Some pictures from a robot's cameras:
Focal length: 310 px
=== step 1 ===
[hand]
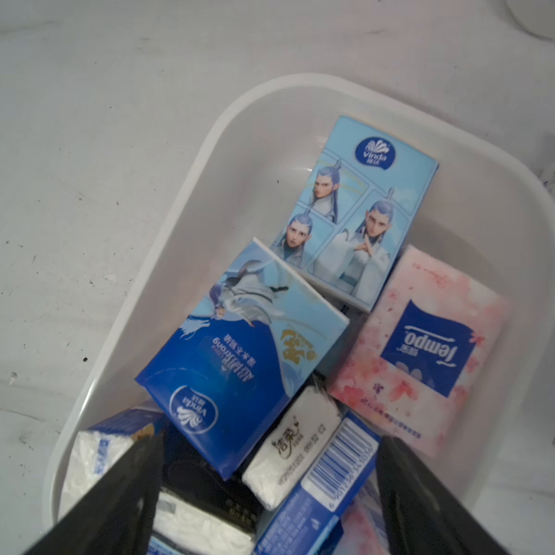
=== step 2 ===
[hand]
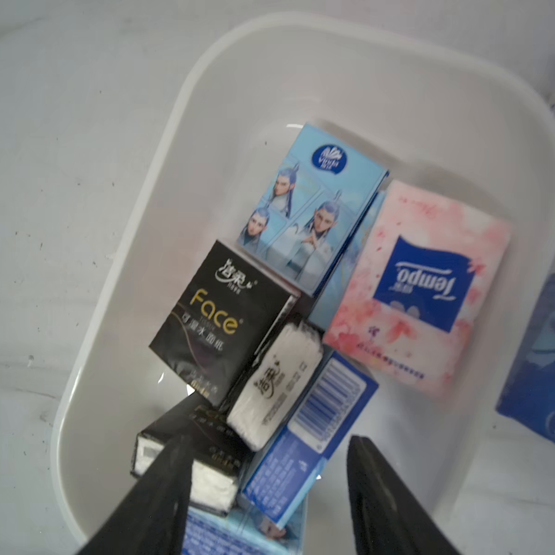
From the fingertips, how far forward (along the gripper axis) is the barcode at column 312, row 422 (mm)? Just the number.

31

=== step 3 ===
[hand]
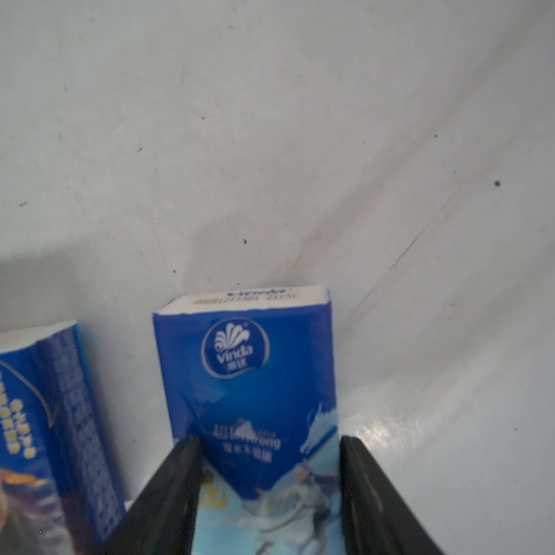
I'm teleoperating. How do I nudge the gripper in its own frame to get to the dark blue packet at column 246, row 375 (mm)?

7 to the left; 32 up; 2 back

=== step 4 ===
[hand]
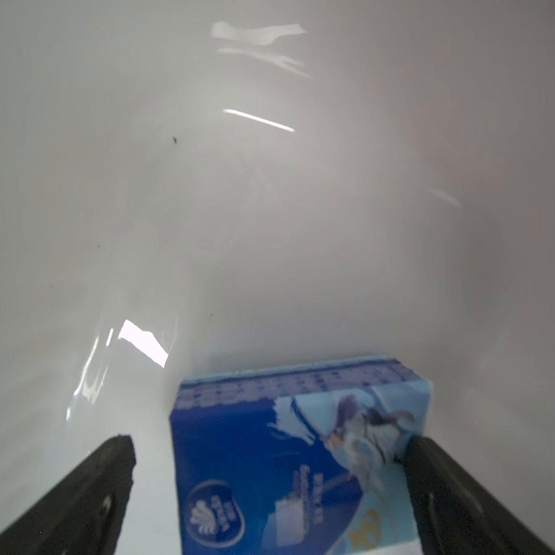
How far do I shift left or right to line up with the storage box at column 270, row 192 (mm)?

1 to the left

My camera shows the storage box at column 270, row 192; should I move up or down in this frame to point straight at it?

up

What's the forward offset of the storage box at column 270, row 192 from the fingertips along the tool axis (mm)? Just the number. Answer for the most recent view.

41

